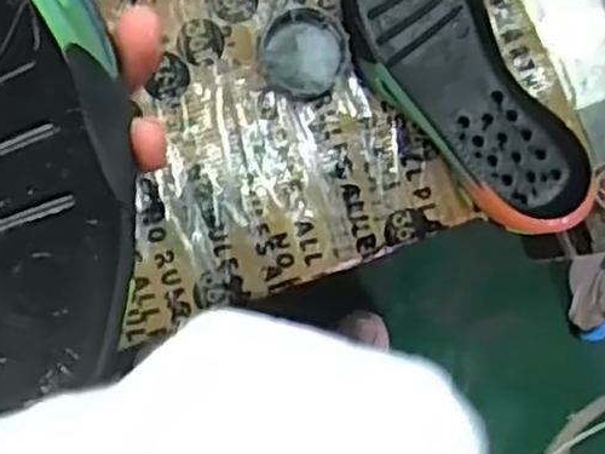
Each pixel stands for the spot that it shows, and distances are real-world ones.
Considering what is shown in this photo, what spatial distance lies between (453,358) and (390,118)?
829 mm

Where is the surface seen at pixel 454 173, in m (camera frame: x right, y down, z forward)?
(0.110, -0.038, 0.591)

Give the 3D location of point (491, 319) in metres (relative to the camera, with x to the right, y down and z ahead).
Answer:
(0.310, 0.151, 1.348)

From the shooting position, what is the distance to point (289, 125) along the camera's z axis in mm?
584

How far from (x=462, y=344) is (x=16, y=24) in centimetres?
121.9

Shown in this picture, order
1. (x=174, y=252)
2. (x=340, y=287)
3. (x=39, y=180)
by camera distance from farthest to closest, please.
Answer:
(x=340, y=287)
(x=174, y=252)
(x=39, y=180)

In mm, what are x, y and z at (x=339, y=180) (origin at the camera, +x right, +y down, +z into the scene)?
(26, -33, 585)

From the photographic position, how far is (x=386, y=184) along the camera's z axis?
588 millimetres

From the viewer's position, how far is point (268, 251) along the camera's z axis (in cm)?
57.7

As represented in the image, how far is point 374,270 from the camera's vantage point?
1.268 m

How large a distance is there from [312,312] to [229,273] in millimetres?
731

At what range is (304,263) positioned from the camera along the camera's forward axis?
577 millimetres

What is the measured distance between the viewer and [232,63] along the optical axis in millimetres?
578

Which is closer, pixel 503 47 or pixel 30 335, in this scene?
pixel 30 335

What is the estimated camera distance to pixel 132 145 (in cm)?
22.5

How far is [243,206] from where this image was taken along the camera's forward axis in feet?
1.897

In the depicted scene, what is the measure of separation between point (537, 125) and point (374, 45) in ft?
0.425

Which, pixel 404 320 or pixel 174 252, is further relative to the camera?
pixel 404 320

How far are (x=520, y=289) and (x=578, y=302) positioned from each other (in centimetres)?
66.9

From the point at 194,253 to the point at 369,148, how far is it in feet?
0.477

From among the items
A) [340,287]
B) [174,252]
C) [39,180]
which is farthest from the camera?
[340,287]

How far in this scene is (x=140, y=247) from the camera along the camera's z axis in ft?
1.867
